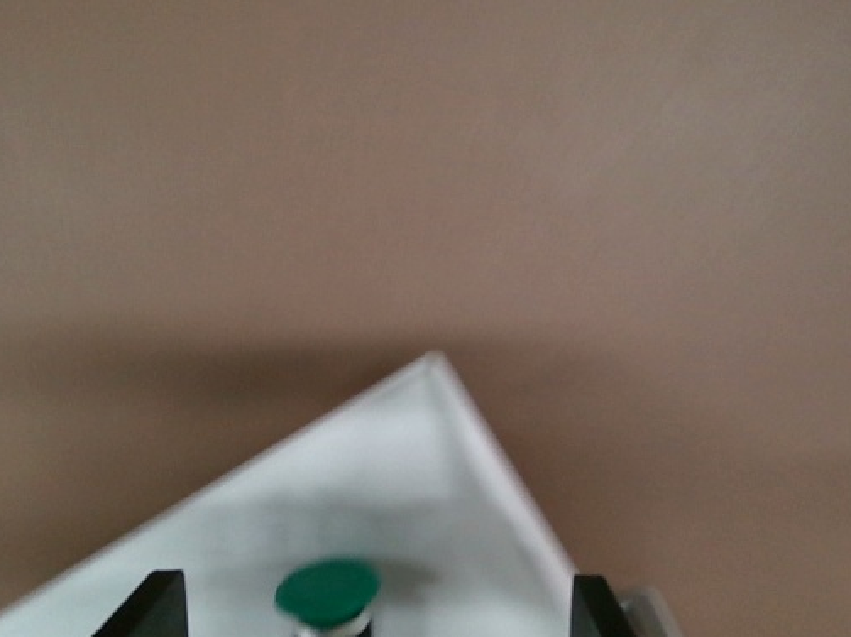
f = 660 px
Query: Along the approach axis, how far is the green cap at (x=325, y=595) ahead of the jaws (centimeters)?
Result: Approximately 7 cm.
